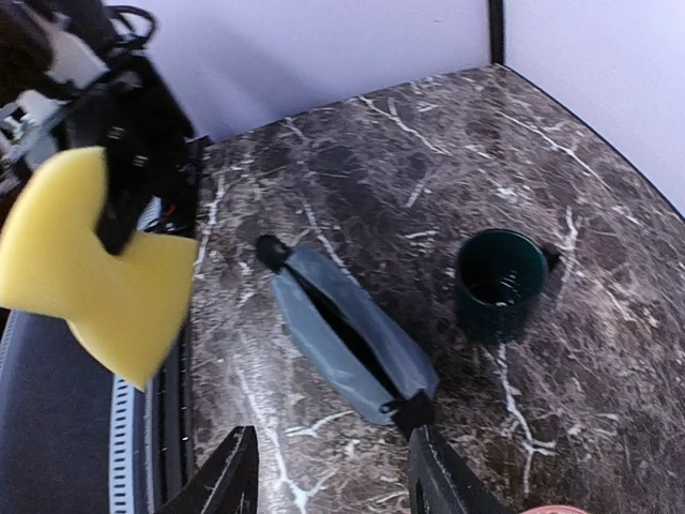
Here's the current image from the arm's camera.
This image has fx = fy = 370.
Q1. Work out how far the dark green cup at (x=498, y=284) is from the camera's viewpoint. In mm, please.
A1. The depth is 371 millimetres.

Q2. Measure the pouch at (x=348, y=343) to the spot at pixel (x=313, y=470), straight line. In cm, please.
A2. It's about 13.5 centimetres.

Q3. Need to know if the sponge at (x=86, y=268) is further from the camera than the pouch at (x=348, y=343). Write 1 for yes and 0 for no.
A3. 0

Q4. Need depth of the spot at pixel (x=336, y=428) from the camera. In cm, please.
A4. About 33.2 centimetres.

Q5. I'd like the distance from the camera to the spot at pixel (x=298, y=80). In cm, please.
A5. 73.5 centimetres, roughly.

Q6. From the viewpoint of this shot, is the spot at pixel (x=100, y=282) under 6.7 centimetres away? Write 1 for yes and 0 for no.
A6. 0

